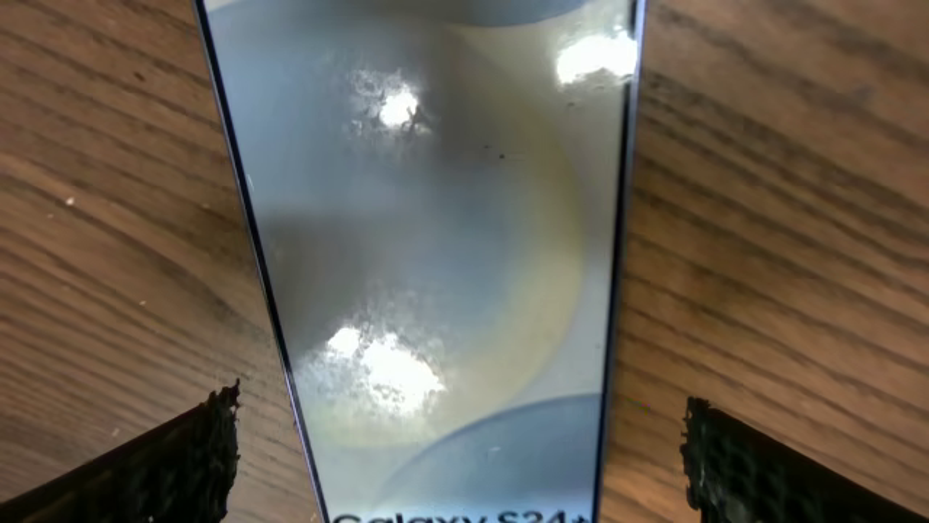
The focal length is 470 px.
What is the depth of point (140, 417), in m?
0.125
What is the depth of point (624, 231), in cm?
10.2
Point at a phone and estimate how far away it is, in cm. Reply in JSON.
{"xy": [430, 115], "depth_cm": 8.7}
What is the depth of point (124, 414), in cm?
12.4
